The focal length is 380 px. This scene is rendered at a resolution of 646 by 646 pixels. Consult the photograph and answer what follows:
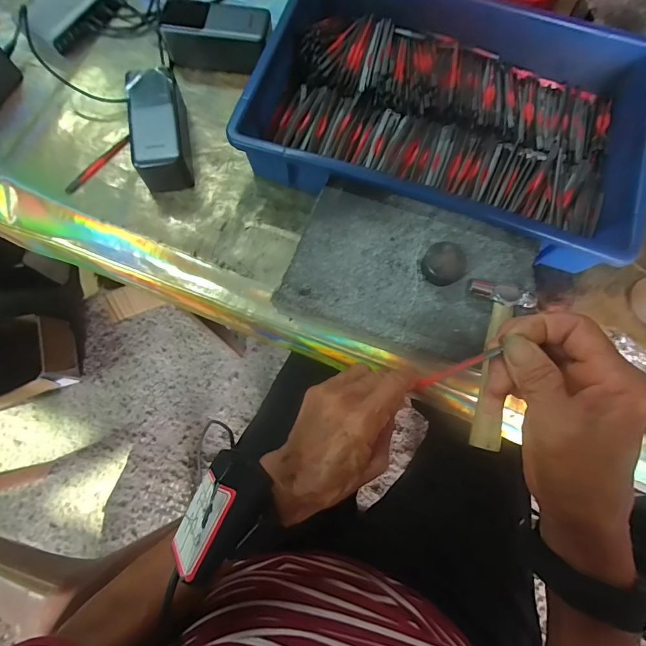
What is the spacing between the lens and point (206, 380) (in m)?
0.914

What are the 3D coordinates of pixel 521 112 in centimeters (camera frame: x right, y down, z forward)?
(24.6, -26.1, 46.6)

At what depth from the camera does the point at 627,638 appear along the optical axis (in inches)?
7.85

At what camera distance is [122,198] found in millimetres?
436

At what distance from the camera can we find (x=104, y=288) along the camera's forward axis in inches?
32.00

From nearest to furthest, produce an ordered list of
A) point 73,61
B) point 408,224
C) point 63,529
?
point 408,224, point 73,61, point 63,529

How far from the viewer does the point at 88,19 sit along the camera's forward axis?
495mm

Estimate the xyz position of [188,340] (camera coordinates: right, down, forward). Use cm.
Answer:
(-33.3, 4.4, 93.6)

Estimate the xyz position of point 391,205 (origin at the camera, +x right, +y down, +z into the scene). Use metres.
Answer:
(0.071, -0.121, 0.386)

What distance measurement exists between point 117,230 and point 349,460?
371 mm

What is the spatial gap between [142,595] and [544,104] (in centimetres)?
65.0

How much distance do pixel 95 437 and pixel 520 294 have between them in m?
0.946

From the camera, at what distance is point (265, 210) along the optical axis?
442mm

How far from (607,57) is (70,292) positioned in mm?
1124

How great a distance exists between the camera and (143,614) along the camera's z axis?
24.3 centimetres

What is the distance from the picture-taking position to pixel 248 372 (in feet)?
3.064

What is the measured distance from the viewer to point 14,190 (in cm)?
43.1

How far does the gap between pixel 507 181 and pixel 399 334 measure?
0.229 metres

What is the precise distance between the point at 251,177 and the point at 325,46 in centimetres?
17.6

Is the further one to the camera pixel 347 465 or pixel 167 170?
pixel 167 170

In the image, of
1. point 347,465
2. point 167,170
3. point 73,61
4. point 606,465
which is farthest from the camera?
point 73,61

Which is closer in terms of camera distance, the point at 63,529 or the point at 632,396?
the point at 632,396
